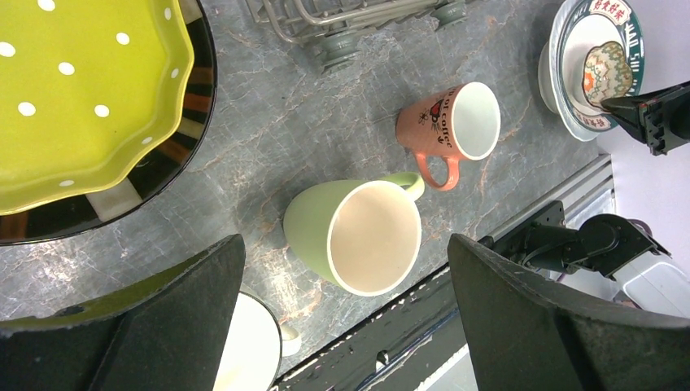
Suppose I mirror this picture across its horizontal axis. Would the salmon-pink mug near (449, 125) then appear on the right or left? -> Right
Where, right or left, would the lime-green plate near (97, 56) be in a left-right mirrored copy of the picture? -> Right
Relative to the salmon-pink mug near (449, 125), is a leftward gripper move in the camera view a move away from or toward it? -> Away from
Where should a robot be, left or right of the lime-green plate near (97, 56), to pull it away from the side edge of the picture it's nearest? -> Right
